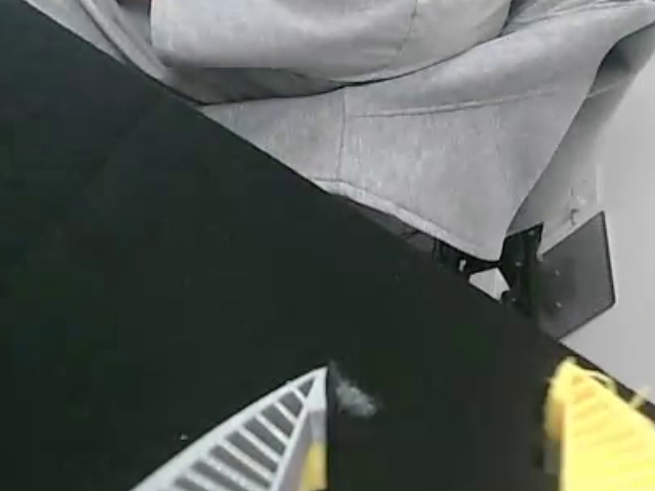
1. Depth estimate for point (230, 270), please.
Around 42.6 centimeters
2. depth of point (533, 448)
Around 48.2 centimeters
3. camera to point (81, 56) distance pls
Around 44.8 centimeters
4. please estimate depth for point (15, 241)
Around 36.9 centimeters
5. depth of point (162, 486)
Around 8.9 centimeters
